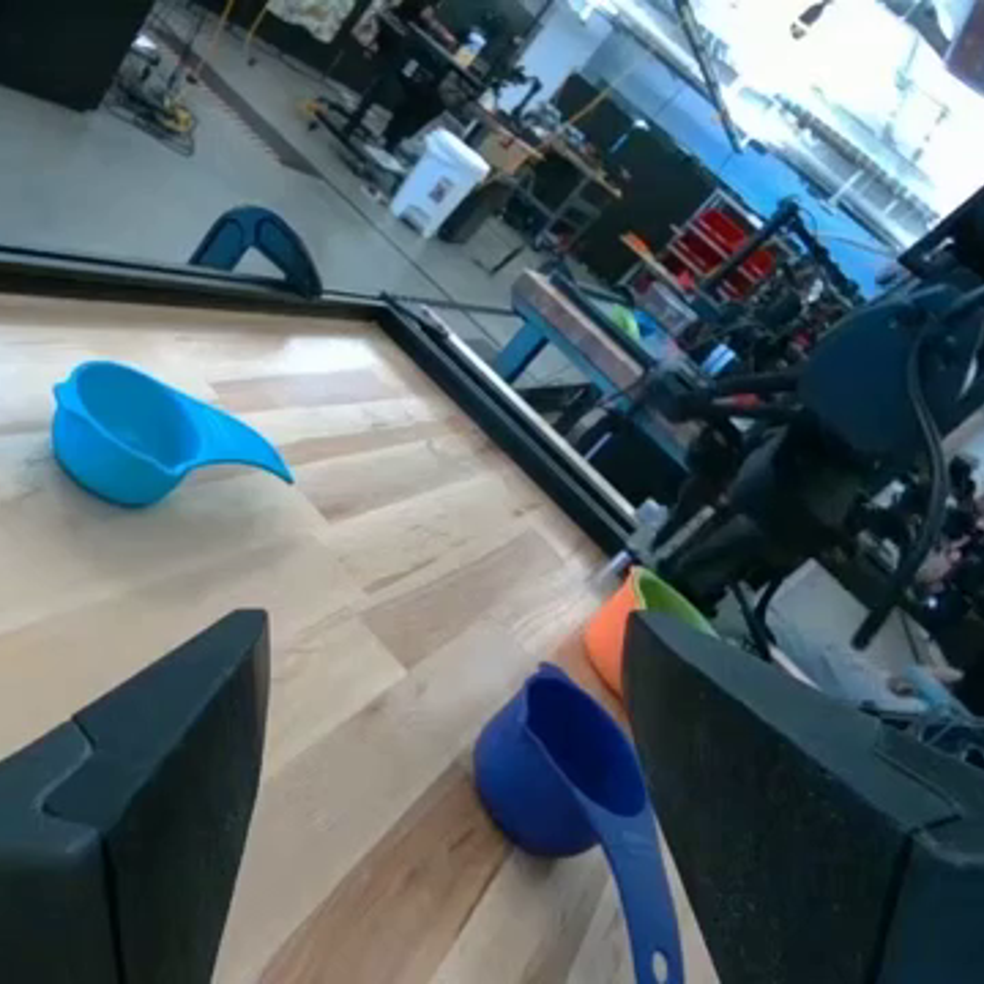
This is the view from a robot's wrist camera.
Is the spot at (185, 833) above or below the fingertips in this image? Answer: below
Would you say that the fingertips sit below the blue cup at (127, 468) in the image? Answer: yes
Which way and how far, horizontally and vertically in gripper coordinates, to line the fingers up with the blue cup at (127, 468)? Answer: left: 11.5cm and down: 5.8cm
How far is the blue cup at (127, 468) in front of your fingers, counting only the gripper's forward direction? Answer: 25.2cm
